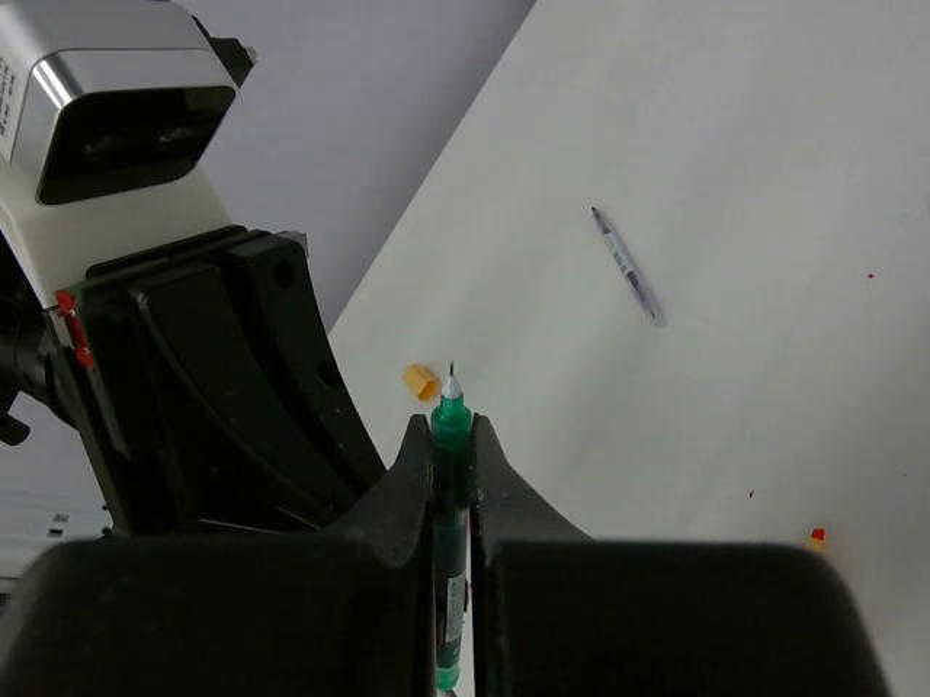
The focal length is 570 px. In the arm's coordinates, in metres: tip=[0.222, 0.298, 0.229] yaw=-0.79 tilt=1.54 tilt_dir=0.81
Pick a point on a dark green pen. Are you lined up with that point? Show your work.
Dark green pen: pixel (451, 421)
Going straight down, the gripper lands at: (749, 593)
Offset right in the picture: about 0.013 m, after correcting for the viewing angle (in raw pixels, the point is left of the landing spot)
Offset up in the picture: about -0.011 m, after correcting for the viewing angle (in raw pixels, the point is above the landing spot)
Picture right, in the arm's axes = (cos(yaw), sin(yaw)) = (cos(-0.79), sin(-0.79)) = (0.704, -0.710)
Picture up, in the arm's axes = (-sin(yaw), cos(yaw)) = (0.710, 0.704)
Move = offset right * picture right + offset up * picture up = 0.013 * (0.704, -0.710) + (-0.011) * (0.710, 0.704) = (0.001, -0.017) m
Target = tip + move = (0.222, 0.298) + (0.001, -0.017) = (0.223, 0.281) m
Distance to move = sqrt(0.001^2 + (-0.017)^2) = 0.017 m
Lined up (within 0.02 m)? 0.017 < 0.02, so yes
